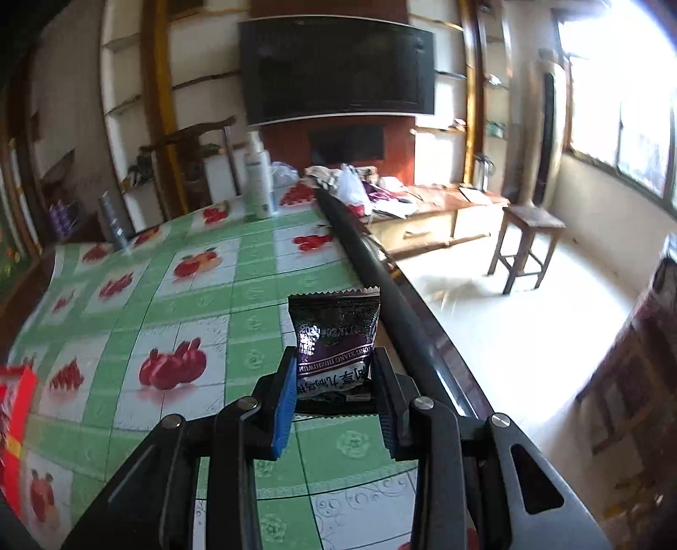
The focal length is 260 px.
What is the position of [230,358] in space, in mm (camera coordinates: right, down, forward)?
(-100, 69, 230)

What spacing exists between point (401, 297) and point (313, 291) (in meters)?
0.101

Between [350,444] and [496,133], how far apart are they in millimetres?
2451

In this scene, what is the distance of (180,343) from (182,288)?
11.3cm

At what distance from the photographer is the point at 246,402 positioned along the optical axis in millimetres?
77

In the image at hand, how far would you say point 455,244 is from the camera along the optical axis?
174.2cm

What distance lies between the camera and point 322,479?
0.141 meters

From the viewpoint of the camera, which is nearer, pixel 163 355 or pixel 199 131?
pixel 163 355

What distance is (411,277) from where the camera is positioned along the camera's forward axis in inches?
59.91

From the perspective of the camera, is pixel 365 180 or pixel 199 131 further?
pixel 365 180

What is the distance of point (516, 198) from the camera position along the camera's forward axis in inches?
81.35

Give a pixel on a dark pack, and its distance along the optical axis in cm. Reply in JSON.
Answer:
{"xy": [334, 338], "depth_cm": 11.6}

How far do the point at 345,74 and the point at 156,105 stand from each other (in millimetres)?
1089

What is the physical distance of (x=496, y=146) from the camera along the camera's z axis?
1.689 m

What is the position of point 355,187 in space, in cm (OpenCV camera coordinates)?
(10.9, -52.8, 131.6)

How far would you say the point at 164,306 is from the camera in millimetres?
298

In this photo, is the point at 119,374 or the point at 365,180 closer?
the point at 119,374

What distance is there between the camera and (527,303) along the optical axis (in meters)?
1.252
